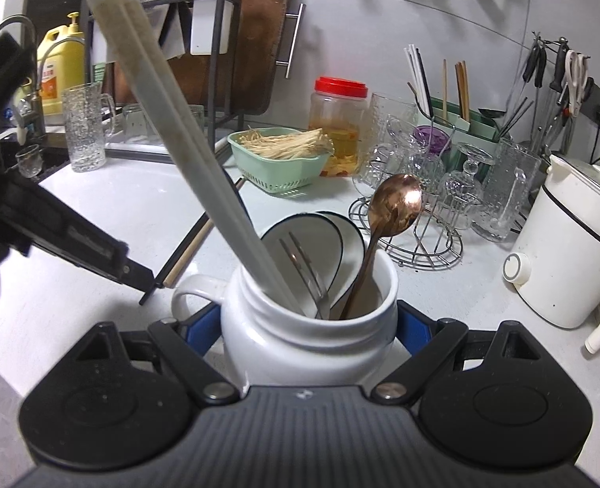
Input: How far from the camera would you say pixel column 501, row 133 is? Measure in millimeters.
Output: Close to 412 mm.
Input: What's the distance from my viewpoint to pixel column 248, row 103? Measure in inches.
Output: Pixel column 248, row 103 sits about 18.5 in away.
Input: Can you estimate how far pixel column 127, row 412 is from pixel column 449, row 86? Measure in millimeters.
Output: 609 mm
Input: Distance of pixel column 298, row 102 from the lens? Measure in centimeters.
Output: Close to 53.3 cm.
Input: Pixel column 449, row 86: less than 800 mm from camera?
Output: yes
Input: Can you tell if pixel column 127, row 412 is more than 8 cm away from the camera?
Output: no
